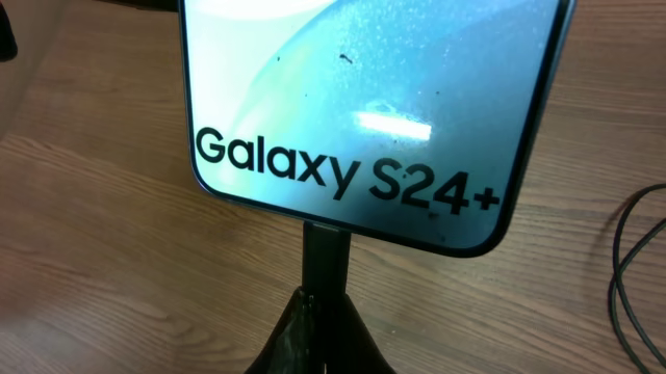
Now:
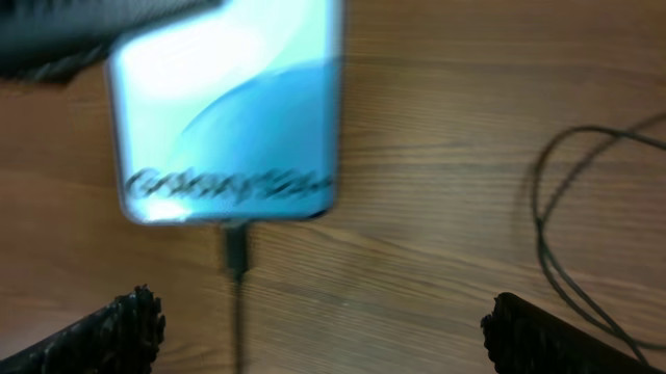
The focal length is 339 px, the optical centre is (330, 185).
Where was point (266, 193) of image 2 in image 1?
moved
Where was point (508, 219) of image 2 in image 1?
[576, 268]
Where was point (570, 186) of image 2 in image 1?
[651, 243]
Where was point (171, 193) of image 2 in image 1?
moved
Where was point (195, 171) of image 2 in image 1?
moved
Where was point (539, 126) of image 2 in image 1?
[619, 175]
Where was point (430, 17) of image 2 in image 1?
hidden
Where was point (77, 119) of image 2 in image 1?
[154, 118]
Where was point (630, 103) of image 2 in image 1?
out of view
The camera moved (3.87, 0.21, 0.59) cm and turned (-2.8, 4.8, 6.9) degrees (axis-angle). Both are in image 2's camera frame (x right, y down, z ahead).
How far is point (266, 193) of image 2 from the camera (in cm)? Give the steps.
Same point in image 1: it moved, so can't triangulate
Estimated depth ≈ 11.9 cm
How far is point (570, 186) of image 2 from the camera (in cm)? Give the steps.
Same point in image 1: (651, 243)
Lens distortion: small
Without the rotation = (651, 243) rotated by (2.8, -4.8, -6.9) degrees = (603, 188)
Parallax in x = 603 - 570 = 33 px
Pixels from centre = 603 - 330 = 273 px
Depth = (focal length × move right - pixels from centre × move ahead) / parallax = (339 × 3.87 - 273 × 0.59) / 33 = (1311.93 - 161.07) / 33 = 1150.86 / 33 = 34.9 cm
